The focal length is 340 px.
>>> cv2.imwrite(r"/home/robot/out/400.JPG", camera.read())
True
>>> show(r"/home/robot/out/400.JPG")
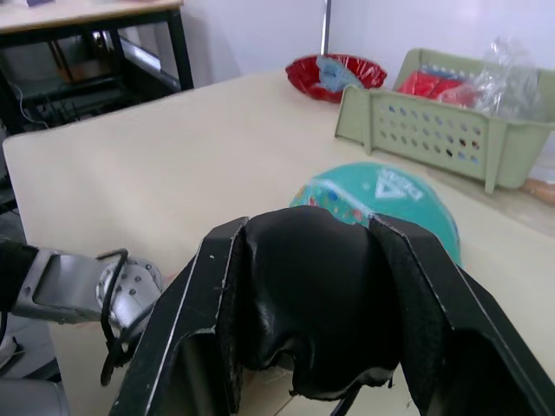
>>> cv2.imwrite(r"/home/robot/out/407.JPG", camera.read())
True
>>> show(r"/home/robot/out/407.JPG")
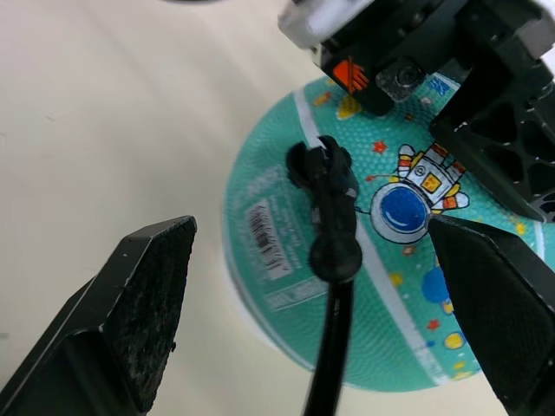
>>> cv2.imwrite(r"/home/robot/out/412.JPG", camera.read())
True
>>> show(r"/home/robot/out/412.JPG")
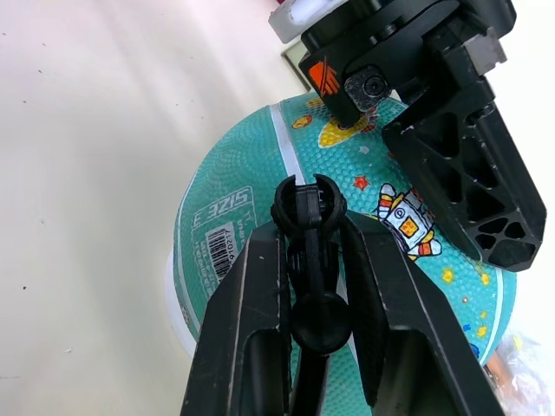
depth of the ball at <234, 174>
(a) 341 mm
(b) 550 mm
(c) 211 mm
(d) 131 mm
d
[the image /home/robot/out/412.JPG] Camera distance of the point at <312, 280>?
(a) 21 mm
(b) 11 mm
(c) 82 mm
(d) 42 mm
c
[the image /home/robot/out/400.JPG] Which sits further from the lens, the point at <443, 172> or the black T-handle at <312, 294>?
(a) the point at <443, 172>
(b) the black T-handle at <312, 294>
a
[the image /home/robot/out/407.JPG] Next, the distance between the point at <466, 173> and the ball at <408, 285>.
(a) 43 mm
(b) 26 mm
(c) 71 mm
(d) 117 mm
a
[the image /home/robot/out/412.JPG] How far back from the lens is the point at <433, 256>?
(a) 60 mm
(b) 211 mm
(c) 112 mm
c
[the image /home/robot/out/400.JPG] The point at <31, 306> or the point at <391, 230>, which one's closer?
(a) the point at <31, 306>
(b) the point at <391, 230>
b
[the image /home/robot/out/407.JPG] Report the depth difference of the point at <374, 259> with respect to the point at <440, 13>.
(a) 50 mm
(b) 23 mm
b
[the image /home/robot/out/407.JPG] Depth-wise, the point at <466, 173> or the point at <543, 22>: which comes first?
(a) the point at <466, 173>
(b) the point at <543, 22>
b
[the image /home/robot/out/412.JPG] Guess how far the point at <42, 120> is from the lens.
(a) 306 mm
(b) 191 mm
b
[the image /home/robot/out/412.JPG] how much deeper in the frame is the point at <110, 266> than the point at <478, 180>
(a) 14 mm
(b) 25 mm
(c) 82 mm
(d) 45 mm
c
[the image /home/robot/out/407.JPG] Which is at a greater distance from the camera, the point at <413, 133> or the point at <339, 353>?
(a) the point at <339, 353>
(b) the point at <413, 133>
b
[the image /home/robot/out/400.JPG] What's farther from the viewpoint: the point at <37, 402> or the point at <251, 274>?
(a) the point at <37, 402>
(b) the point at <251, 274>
a
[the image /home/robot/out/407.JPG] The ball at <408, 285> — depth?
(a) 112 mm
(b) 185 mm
a
